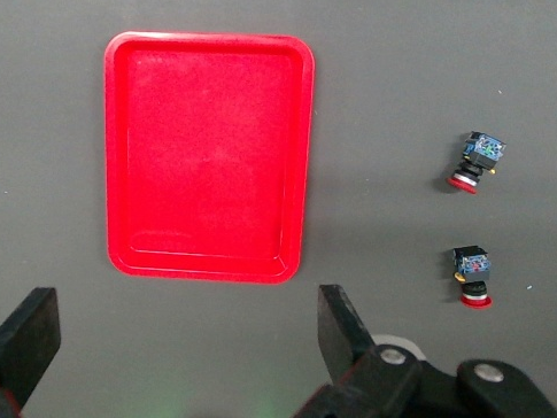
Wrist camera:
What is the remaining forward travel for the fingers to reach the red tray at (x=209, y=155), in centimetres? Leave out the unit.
44.8

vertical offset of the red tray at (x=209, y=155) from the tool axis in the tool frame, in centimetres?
1.2 up

